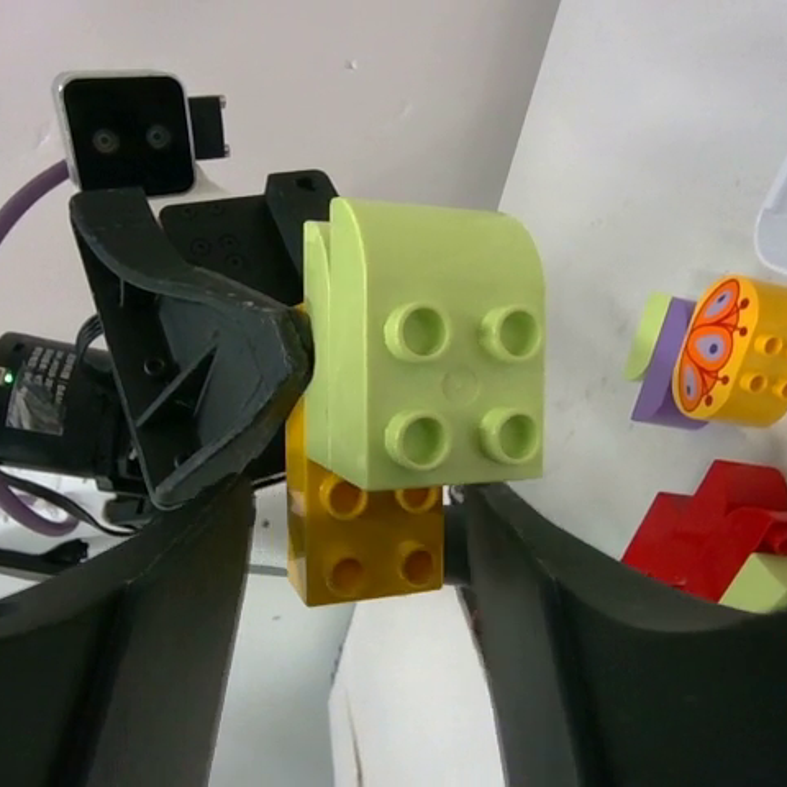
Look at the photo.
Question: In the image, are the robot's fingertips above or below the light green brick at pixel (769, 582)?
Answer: The robot's fingertips appear above the light green brick at pixel (769, 582) in the image.

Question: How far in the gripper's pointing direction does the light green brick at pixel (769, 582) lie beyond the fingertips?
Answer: Around 1.5 centimeters to go.

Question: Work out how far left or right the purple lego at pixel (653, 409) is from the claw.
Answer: Best guess: 13.5 centimeters right.

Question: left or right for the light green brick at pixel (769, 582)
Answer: Going by the photo, right.

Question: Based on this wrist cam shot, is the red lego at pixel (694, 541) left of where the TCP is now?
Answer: No.

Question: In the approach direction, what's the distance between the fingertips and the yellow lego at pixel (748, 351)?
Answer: 9.7 centimeters from the fingertips.

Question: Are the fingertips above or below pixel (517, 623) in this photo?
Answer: In the photo, the fingertips are above pixel (517, 623).

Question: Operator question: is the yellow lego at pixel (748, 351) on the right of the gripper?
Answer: Yes.

